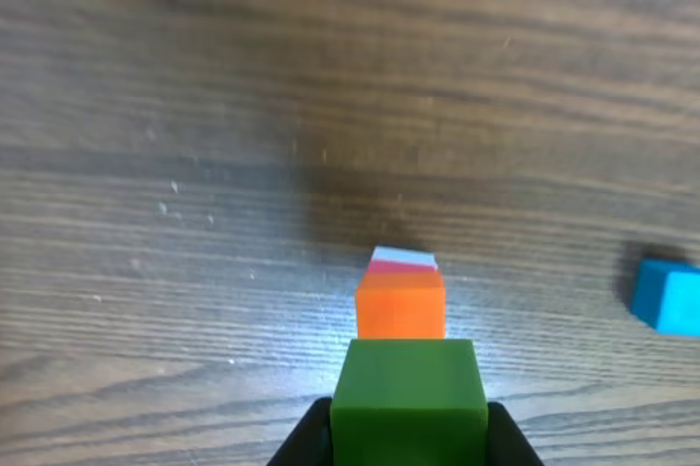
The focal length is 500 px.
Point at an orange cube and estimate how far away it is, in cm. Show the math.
Position in the image: (400, 309)
Opposite edges: (356, 304), (444, 304)
Size in the image = 444 - 356 = 88 px
Actual size ~ 2.5 cm
Depth = focal length * actual size / size in the image = 500 * 2.5 / 88 = 14.2 cm
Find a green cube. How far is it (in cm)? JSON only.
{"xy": [406, 388], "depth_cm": 8.5}
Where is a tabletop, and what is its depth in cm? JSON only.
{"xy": [117, 152], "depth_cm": 20.6}
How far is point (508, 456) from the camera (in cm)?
7.3
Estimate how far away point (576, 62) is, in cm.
20.3
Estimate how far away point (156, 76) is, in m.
0.200
